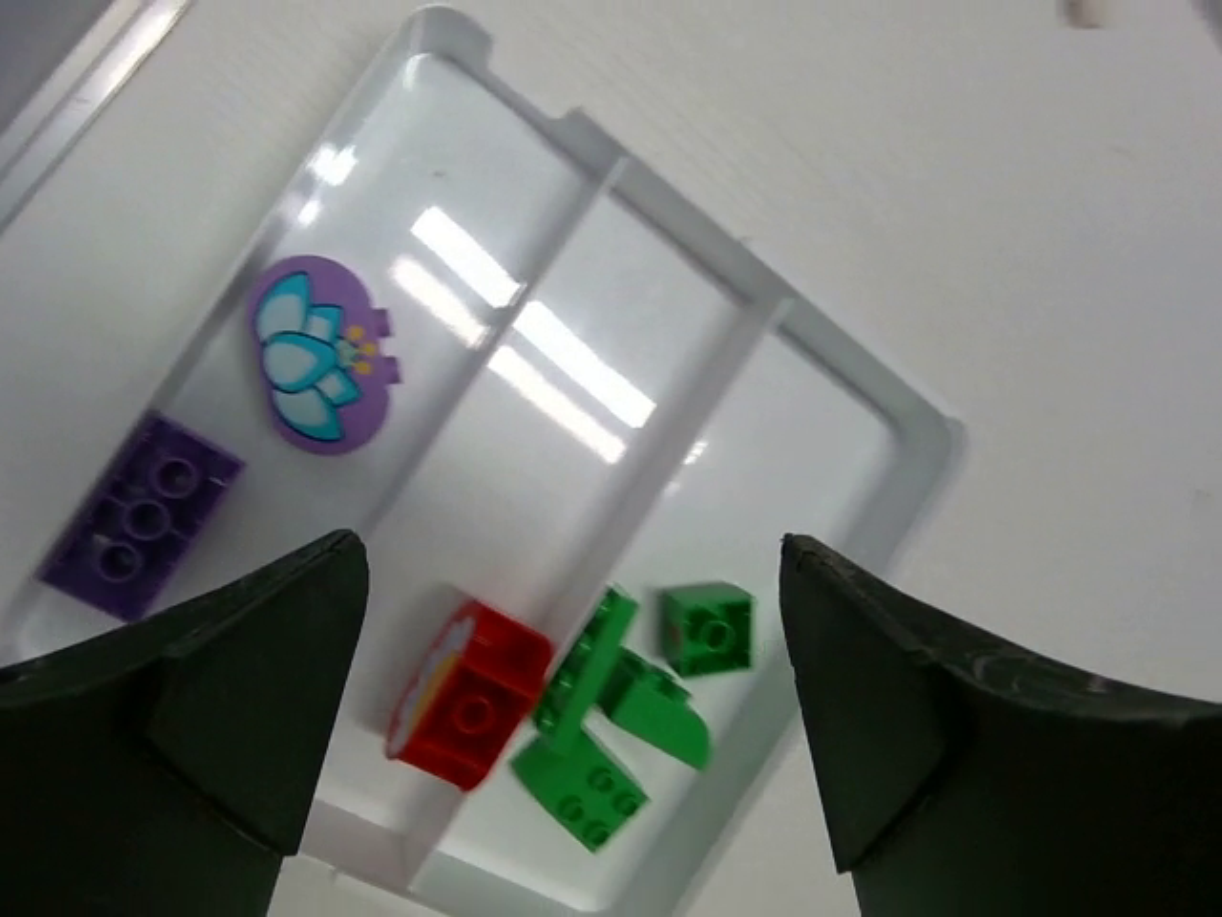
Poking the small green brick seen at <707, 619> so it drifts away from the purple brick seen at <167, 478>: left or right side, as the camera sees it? Left
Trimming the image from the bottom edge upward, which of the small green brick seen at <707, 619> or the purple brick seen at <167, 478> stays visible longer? The purple brick
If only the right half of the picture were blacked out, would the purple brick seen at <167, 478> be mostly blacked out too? No
